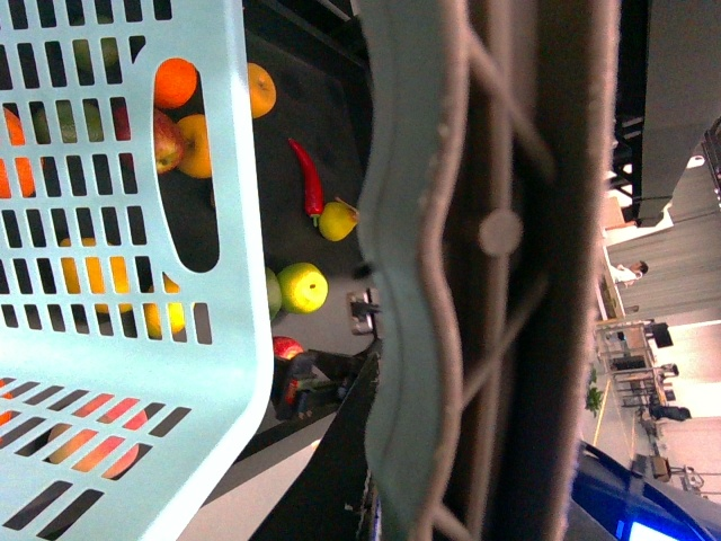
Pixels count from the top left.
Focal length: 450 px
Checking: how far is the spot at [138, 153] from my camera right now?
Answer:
21.7 cm
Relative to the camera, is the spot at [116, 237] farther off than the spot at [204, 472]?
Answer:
yes
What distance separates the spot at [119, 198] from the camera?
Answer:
21.9 cm
